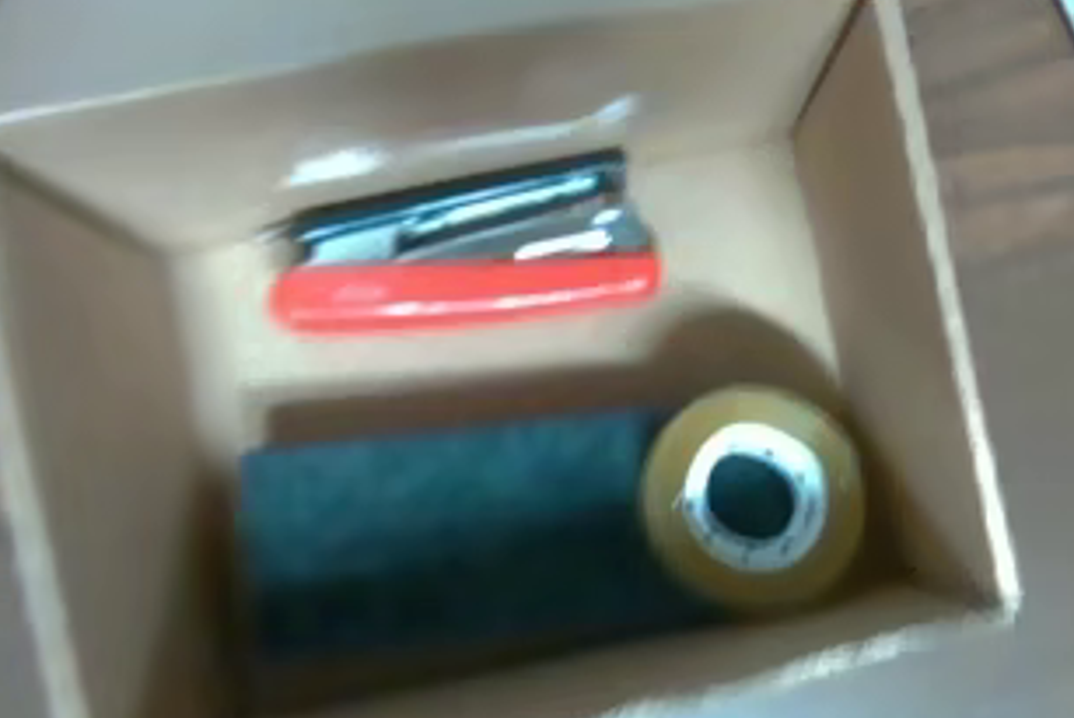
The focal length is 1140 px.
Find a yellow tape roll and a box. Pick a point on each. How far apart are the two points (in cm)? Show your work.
Yellow tape roll: at (757, 509), depth ≈ 28.9 cm
Box: at (211, 36), depth ≈ 23.1 cm
Difference in the image plane ≈ 15.1 cm
Depth difference = 28.9 - 23.1 = 5.8 cm
Total distance = √(difference in the image plane² + depth difference²) = √(15.1² + 5.8²) = 16.2 cm
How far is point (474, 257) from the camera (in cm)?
30.1
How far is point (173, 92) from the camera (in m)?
0.225
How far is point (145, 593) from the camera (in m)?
0.255
